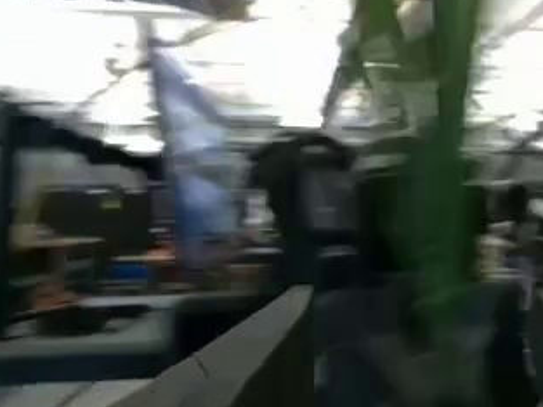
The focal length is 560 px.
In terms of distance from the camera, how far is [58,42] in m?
3.840

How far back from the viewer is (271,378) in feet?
0.243

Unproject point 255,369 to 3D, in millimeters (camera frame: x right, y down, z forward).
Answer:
(-2, 21, 71)

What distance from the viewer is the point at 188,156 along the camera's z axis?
1.075 meters

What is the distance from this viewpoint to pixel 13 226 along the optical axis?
1008 mm

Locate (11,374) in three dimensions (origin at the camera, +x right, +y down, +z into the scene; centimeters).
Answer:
(-38.9, 26.3, 93.2)

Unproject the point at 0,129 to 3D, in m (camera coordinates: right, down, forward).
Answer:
(-0.424, -0.119, 0.989)

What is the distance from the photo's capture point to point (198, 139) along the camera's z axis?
1.163 m

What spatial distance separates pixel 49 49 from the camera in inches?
152.34

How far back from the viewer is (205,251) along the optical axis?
105.3 cm

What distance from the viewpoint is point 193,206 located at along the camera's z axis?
3.432ft

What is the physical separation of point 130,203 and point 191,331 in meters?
5.001

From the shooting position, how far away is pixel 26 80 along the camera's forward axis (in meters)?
4.040
